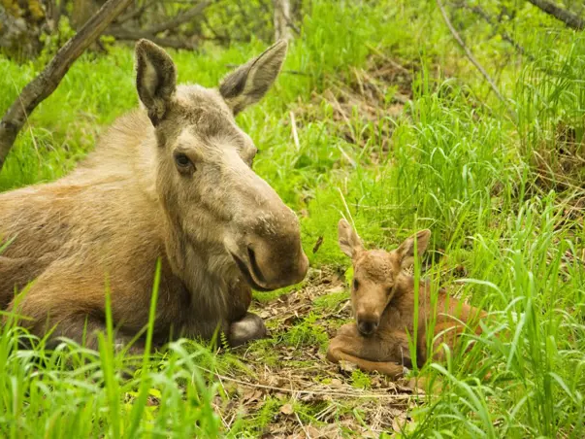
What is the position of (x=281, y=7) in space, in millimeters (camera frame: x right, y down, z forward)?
(-162, -3226, 10627)

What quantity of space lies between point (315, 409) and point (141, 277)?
56.4 inches

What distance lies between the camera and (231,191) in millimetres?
4147

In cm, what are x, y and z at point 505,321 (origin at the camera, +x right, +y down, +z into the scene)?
(106, 51, 347)

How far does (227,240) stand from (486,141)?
2.50 m

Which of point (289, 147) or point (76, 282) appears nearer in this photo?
point (76, 282)

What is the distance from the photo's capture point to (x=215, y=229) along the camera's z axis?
4258 millimetres

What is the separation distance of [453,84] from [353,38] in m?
1.52

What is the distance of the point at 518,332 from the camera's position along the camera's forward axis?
2893 mm

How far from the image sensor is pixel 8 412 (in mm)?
2627

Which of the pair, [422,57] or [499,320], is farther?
[422,57]

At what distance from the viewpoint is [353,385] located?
13.2ft

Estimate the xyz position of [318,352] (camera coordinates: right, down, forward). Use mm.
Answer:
(174, 881, 4643)

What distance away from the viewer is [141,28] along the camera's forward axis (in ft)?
46.3

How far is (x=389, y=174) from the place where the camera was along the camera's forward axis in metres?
6.23

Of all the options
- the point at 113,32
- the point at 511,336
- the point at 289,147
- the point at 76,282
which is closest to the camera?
the point at 511,336

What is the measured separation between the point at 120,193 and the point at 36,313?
1.05 meters

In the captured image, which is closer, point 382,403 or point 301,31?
point 382,403

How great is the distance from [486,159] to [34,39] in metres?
6.71

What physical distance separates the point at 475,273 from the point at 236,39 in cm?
1403

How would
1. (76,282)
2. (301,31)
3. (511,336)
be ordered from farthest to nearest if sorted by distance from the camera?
(301,31)
(76,282)
(511,336)

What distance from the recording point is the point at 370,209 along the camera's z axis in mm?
5937

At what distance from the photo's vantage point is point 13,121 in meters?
5.87
